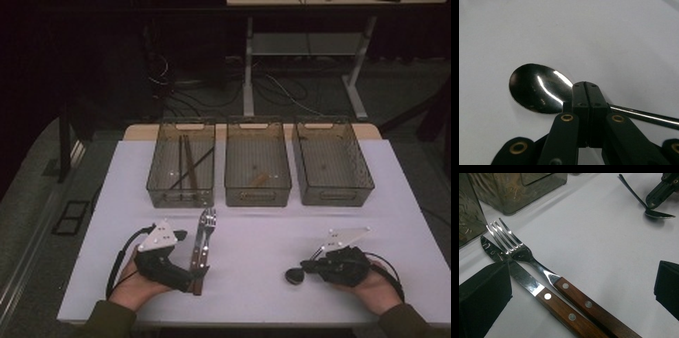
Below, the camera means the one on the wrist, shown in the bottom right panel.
Q: How far off is the knife near 526,284 from whoever took this picture, in metres?
A: 0.142 m
Q: What's the range from the camera to point 465,192, in metres?
A: 0.147 m
Q: Which lies at the greater depth: point 518,214 or point 598,319?
A: point 518,214
Q: Does point 606,242 lie farther from the camera than point 660,224? (yes/no)
A: no
Q: How far off is point 488,278 from whoever took this picture, in metres?
A: 0.067 m
